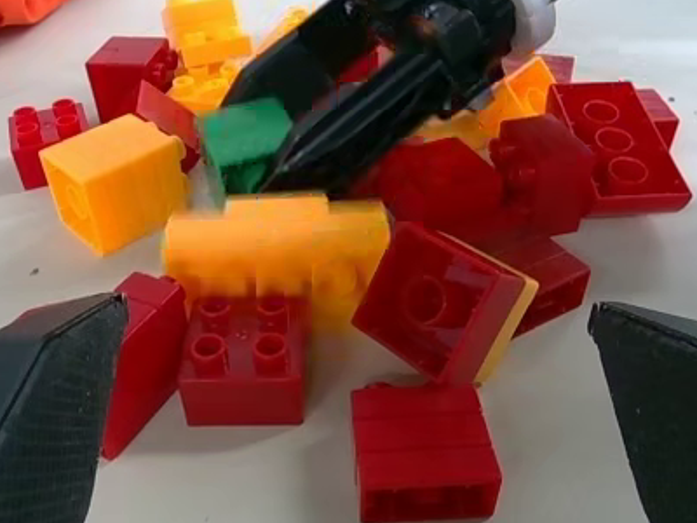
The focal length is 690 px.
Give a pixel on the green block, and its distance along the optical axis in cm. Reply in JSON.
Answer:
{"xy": [244, 143], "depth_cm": 22.3}

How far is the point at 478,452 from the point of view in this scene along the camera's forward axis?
0.155 metres

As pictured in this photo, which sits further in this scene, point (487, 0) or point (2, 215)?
point (2, 215)

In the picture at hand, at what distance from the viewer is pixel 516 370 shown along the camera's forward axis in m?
0.202

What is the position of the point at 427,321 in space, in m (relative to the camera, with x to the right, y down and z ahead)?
(0.020, 0.016, 0.178)

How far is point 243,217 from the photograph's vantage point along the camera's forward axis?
190 mm

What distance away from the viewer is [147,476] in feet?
0.563

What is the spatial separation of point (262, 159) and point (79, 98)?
16.7 centimetres

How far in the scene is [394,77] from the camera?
20.2cm

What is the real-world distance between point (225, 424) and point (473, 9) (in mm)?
134

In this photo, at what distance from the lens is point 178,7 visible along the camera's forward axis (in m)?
0.311

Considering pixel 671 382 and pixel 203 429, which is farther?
pixel 203 429

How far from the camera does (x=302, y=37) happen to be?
24.1 centimetres

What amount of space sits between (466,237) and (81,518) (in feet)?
0.525

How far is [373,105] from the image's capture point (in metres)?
0.203

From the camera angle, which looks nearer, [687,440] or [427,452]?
[687,440]

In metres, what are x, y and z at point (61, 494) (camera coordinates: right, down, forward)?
(-0.032, 0.026, 0.073)

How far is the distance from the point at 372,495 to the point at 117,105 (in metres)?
0.203
